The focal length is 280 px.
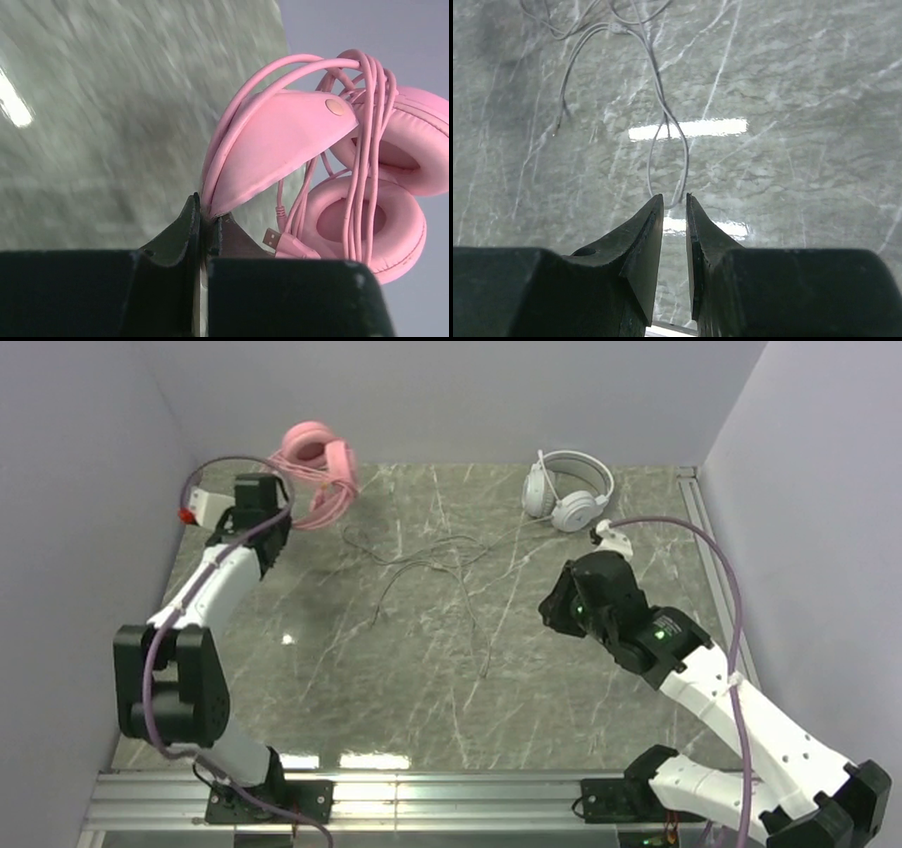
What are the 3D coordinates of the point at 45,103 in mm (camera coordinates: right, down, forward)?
(-143, -54, 219)

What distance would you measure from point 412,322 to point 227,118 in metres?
0.610

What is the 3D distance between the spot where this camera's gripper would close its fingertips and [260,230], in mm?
294

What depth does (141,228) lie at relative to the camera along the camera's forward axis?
0.293 metres

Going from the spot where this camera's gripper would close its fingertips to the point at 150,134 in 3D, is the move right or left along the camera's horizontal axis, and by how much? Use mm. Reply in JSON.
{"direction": "left", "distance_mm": 69}

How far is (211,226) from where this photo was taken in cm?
9.7

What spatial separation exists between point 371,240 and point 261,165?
0.449ft

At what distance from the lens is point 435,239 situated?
0.397 meters

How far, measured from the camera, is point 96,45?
236 millimetres

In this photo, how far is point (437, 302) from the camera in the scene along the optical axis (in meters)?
0.451

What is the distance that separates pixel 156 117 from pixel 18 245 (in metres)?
0.164

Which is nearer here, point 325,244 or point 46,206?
point 325,244

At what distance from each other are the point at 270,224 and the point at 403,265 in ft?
0.832

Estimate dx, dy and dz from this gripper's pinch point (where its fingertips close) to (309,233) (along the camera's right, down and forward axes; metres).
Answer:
(0.072, 0.031, 0.064)

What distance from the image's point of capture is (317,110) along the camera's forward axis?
0.474 ft

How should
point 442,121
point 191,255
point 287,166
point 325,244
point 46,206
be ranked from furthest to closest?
point 46,206, point 325,244, point 442,121, point 287,166, point 191,255

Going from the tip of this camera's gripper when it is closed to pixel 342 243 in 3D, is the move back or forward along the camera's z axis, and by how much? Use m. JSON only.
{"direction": "forward", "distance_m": 0.041}

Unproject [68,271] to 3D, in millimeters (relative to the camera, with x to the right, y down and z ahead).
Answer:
(-18, 12, 32)

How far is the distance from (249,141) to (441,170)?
0.144 meters

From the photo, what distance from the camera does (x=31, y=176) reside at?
0.220 meters

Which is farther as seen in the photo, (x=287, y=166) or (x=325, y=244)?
(x=325, y=244)

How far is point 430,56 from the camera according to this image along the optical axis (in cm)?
29.4

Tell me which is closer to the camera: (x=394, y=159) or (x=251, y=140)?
(x=251, y=140)

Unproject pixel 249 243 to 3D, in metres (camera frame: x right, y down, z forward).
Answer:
(0.008, 0.022, 0.084)

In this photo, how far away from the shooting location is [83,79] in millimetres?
234

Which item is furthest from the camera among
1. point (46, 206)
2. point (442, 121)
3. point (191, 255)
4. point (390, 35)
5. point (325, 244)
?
point (390, 35)
